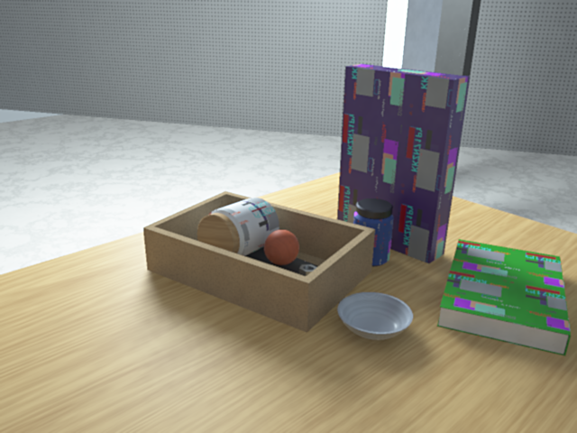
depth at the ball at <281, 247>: 807 mm
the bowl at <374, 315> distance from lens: 724 mm
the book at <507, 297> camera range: 722 mm
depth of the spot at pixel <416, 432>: 537 mm
